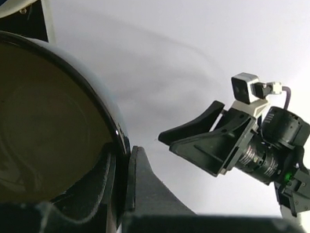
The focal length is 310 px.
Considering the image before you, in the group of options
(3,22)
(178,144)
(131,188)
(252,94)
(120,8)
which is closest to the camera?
(131,188)

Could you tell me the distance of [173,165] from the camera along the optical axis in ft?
2.464

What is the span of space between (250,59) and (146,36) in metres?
0.232

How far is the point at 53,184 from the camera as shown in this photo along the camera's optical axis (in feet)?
0.598

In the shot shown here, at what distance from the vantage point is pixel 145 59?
648 millimetres

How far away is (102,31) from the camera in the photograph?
2.019ft

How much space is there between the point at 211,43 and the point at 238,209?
1.463ft

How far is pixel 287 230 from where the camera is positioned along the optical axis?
0.110 feet

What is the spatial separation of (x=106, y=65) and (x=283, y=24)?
15.03 inches

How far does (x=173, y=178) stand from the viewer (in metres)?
0.765

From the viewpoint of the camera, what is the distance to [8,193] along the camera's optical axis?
179mm

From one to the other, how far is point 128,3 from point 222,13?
0.191 meters

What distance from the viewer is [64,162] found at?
17.9cm

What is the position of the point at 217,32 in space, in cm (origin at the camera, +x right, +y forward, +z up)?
(12.9, 64.5, 17.5)

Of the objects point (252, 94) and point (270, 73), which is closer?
point (252, 94)

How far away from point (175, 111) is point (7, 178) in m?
0.540

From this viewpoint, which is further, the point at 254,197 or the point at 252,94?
the point at 254,197

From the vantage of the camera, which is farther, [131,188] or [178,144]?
[178,144]

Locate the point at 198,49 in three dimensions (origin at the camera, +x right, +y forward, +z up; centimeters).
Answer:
(9.1, 65.3, 14.1)

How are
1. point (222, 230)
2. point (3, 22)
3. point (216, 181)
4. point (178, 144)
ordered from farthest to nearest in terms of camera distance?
point (216, 181) > point (178, 144) > point (3, 22) > point (222, 230)

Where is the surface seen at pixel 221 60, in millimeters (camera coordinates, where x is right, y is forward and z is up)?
(142, 667, 122)

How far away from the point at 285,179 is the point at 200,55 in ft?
0.999

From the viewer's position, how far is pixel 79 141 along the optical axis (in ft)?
0.576
